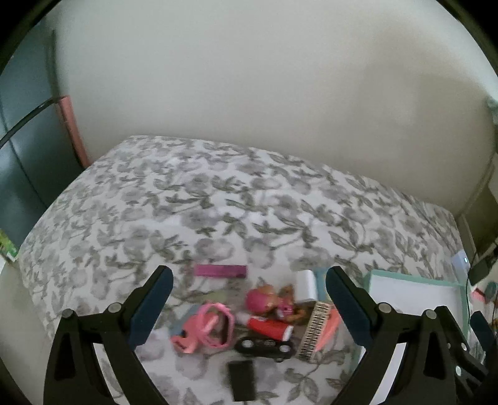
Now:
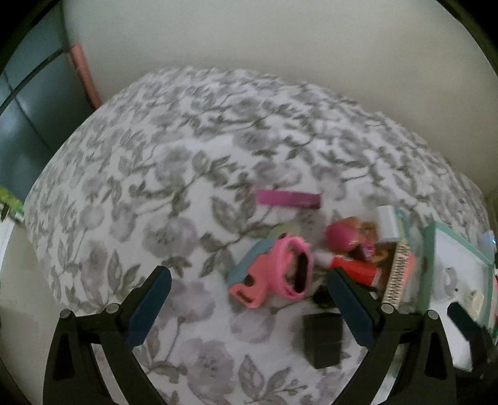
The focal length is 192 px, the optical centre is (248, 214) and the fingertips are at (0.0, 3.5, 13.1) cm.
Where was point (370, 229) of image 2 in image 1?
[289, 292]
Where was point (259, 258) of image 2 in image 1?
[191, 318]
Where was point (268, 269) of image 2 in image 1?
[197, 326]
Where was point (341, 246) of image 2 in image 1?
[257, 309]
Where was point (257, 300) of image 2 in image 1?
[189, 348]
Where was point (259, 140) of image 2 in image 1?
[201, 219]
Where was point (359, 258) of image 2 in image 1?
[275, 318]
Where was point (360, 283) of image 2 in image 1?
[274, 338]
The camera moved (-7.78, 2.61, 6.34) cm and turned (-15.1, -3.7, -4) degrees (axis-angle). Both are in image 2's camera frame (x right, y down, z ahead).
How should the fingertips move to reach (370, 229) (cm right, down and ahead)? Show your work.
In image 1: (289, 292)
Lens distortion: too large to triangulate
Estimated depth: about 19.0 cm
Right of the camera: about 14.3 cm
Down from the camera: about 1.7 cm
Offset = (right, down, depth) - fingertips = (14.3, 1.7, 19.0) - (0.0, 3.5, 13.1) = (14.3, -1.8, 5.9) cm
Between the fingers? no
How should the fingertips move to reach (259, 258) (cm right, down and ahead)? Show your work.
In image 1: (191, 318)
Lens distortion: too large to triangulate
Estimated depth: about 18.4 cm
Right of the camera = (x - centre x) * depth / focal length = (259 - 248) * 18.4 / 192 = 1.1 cm
Down from the camera = (y - centre y) * depth / focal length = (258 - 214) * 18.4 / 192 = 4.2 cm
Offset = (right, down, depth) - fingertips = (1.1, 4.2, 18.4) - (0.0, 3.5, 13.1) = (1.1, 0.7, 5.3) cm
Between the fingers? no
